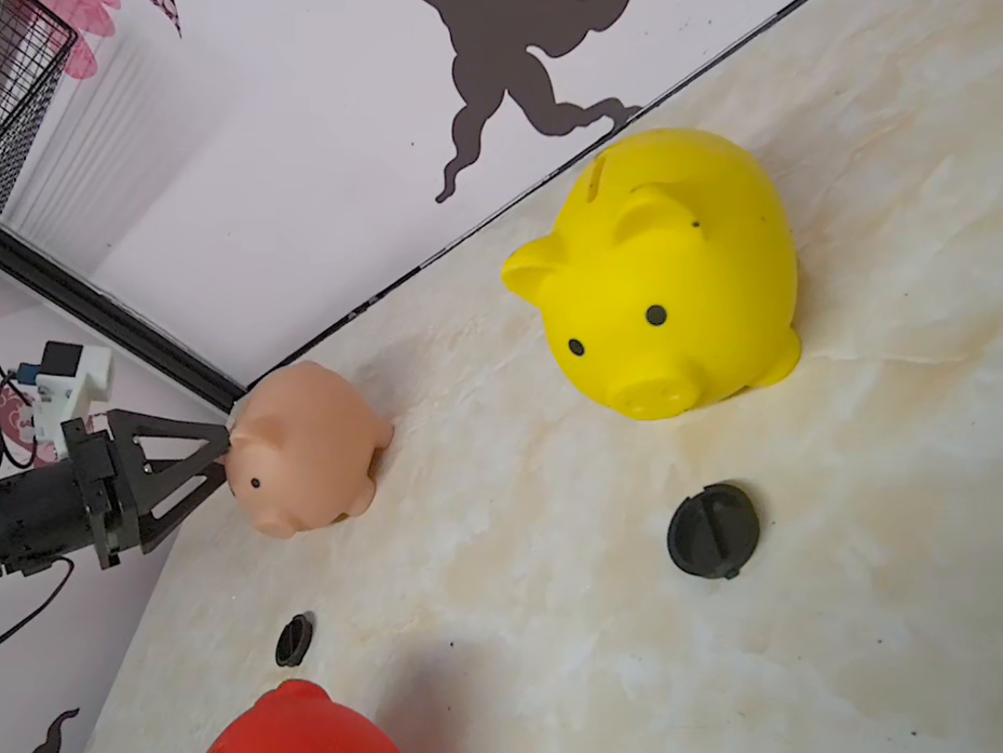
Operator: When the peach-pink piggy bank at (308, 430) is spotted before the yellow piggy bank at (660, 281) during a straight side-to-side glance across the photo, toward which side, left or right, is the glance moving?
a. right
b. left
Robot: a
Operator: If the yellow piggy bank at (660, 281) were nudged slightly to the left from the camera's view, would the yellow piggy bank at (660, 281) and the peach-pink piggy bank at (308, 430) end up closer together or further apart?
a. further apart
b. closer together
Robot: b
